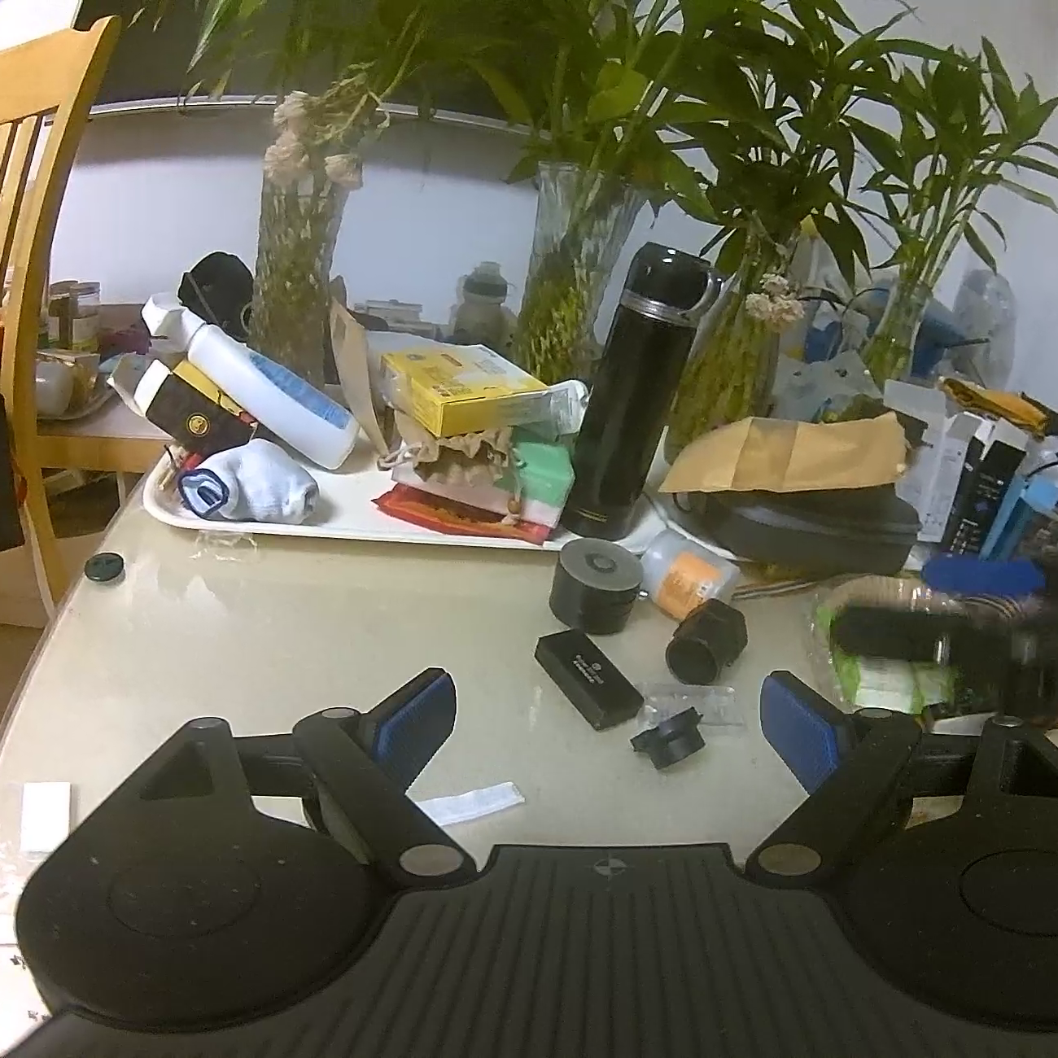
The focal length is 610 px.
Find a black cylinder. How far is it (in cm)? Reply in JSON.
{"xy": [670, 288], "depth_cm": 40.4}
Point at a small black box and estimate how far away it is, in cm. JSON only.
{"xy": [570, 659], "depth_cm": 34.9}
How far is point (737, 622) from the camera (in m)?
0.387
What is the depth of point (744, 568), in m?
0.533
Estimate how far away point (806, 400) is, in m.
0.713
